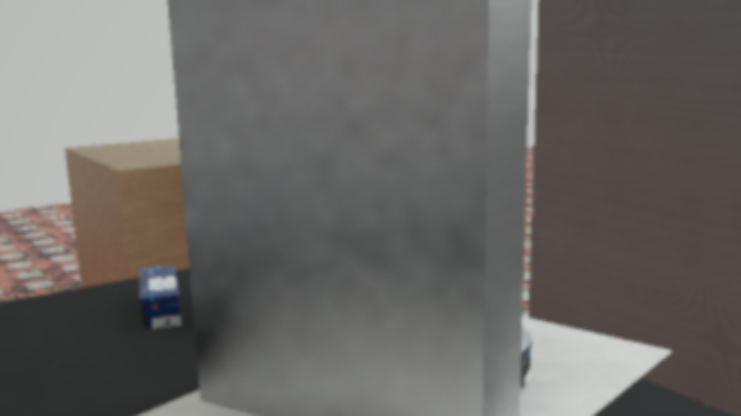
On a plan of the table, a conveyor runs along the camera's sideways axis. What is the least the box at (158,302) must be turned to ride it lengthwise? About 75°.
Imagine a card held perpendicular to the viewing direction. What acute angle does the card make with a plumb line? About 12°.
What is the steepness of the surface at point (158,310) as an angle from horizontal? About 90°.
